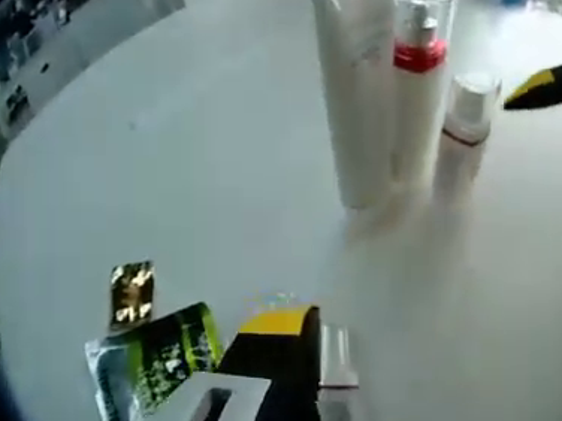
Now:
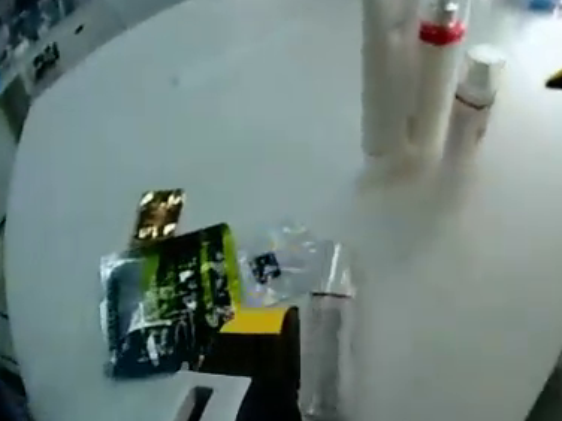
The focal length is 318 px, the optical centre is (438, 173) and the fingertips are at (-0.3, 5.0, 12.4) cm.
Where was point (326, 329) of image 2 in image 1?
out of view
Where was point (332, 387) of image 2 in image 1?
out of view
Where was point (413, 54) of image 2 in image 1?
[389, 80]
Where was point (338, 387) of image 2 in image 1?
out of view
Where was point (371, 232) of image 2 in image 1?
[365, 295]
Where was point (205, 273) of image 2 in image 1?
[192, 362]
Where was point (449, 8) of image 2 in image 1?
[427, 24]
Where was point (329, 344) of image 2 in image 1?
out of view
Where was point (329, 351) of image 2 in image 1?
out of view
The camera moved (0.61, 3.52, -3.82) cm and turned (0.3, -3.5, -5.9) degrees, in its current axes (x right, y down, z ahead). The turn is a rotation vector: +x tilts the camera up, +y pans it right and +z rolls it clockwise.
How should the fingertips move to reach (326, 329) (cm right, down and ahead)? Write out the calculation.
Same point in image 1: out of view, so can't triangulate
Estimated depth ≈ 16.2 cm
Right of the camera ≈ -6.6 cm
Down from the camera ≈ 9.2 cm
Offset = (right, down, depth) - fingertips = (-6.6, 9.2, 16.2) - (-0.3, 5.0, 12.4) = (-6.3, 4.2, 3.8) cm
Between the fingers? no
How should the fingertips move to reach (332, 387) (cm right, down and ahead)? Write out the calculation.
Same point in image 1: out of view, so can't triangulate
Estimated depth ≈ 14.0 cm
Right of the camera ≈ -5.9 cm
Down from the camera ≈ 12.0 cm
Offset = (right, down, depth) - fingertips = (-5.9, 12.0, 14.0) - (-0.3, 5.0, 12.4) = (-5.6, 7.0, 1.6) cm
Between the fingers? no
